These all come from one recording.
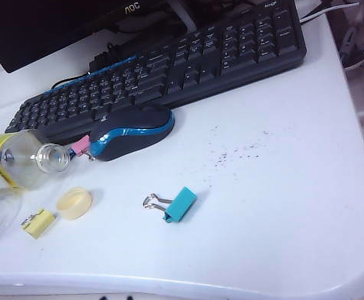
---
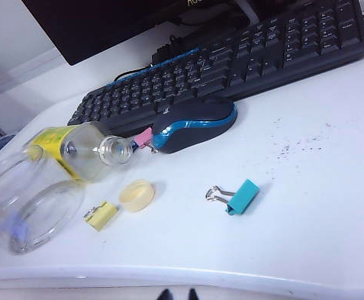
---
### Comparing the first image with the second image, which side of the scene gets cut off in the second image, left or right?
Right.

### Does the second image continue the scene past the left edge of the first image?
Yes.

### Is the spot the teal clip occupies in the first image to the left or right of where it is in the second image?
Left.

